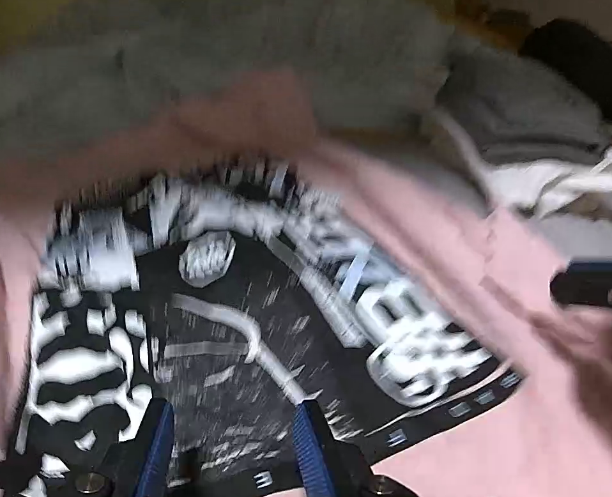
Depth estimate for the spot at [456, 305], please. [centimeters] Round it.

21 cm or so.

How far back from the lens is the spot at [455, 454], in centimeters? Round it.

About 14 cm from the camera.

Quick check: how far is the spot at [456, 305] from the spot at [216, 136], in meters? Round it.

Estimated: 0.34 m.

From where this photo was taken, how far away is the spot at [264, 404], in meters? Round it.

Around 0.15 m.

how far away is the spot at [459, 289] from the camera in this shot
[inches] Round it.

About 9 in from the camera.

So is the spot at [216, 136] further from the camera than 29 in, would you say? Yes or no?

No

